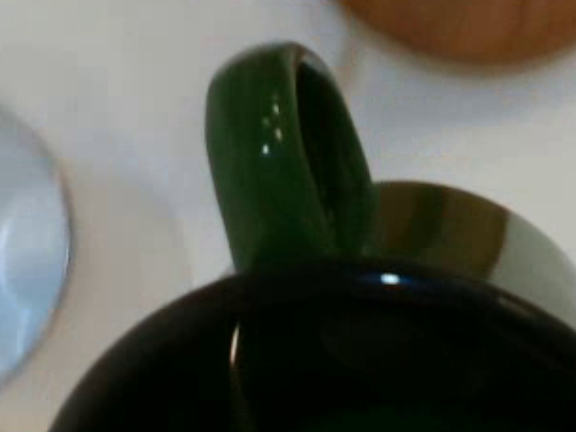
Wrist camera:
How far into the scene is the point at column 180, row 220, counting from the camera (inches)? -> 18.8 in
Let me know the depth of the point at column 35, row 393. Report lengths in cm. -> 48.5 cm
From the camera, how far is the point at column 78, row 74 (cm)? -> 51.3 cm
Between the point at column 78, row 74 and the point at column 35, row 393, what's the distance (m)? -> 0.137 m
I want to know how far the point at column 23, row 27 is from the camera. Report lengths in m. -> 0.529 m
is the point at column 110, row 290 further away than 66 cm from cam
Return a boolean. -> false
